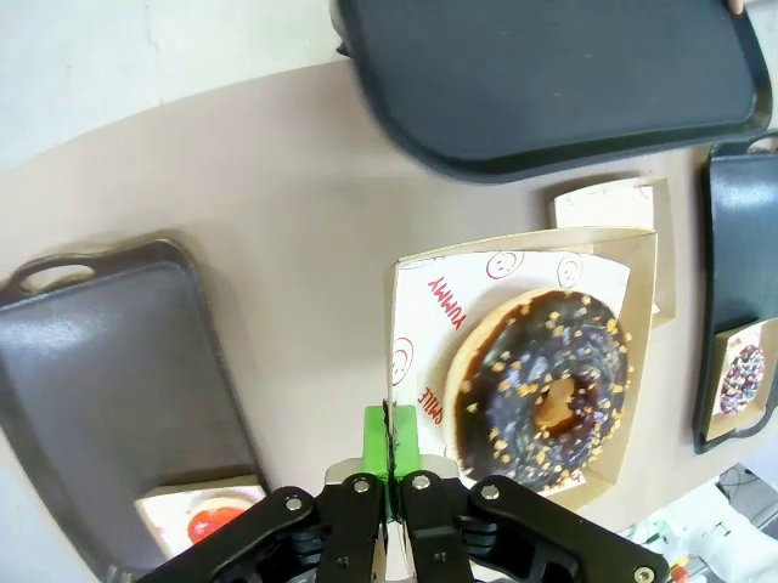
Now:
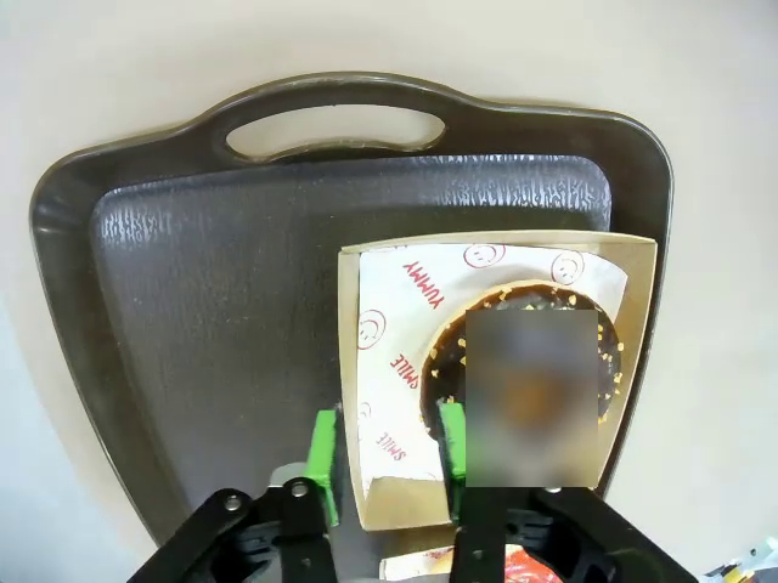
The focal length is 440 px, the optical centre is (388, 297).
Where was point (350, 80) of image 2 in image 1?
[45, 260]
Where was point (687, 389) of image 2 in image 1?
[322, 393]
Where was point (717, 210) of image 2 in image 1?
[285, 263]
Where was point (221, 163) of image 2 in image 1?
[25, 296]
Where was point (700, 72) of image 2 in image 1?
[245, 174]
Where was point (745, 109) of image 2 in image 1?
[297, 182]
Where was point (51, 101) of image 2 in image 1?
out of view
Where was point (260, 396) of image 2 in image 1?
[66, 408]
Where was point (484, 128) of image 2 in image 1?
[106, 263]
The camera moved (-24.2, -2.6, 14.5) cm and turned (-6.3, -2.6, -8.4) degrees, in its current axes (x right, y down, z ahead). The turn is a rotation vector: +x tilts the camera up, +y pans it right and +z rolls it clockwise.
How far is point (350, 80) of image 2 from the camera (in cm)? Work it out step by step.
In image 1: (45, 260)
Lens distortion: too large to triangulate
Depth by eye ≈ 13.8 cm
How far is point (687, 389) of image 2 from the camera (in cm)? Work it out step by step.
In image 1: (322, 393)
Lens distortion: too large to triangulate
Depth by eye ≈ 23.5 cm
